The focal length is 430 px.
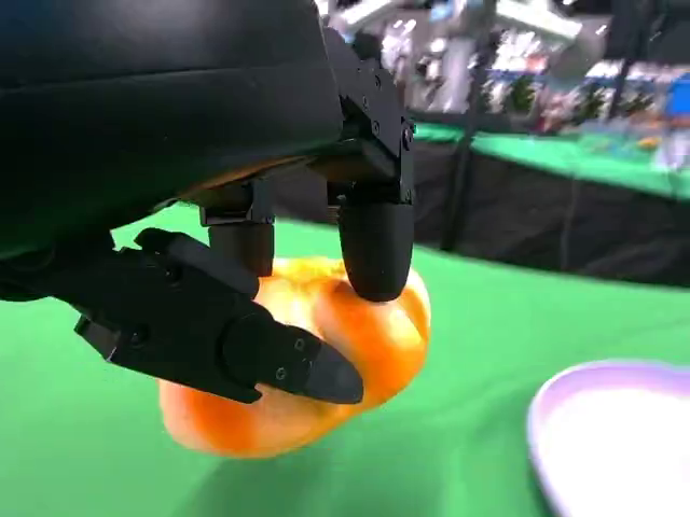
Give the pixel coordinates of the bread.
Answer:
(356, 345)

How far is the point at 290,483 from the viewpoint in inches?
8.09

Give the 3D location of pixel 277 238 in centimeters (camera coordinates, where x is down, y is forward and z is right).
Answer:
(-2.8, 55.0, -9.4)

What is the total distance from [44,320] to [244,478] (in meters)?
0.230

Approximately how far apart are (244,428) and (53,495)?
12.9 cm

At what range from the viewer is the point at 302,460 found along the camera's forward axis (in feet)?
0.718

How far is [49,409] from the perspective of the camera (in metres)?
0.239

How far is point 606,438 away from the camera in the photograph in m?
0.236

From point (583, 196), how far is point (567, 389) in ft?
2.377

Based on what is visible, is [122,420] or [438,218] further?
[438,218]

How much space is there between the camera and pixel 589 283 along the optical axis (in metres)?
0.467

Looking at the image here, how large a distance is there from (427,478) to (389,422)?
0.042 metres

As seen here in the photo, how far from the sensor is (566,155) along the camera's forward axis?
946 millimetres

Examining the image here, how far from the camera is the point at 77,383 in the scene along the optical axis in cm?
26.1

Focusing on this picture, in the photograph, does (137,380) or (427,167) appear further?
(427,167)

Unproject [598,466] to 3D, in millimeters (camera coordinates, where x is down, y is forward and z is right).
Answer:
(108, 217, 128)

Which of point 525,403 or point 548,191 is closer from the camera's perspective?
point 525,403

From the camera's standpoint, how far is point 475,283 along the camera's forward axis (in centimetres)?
45.0
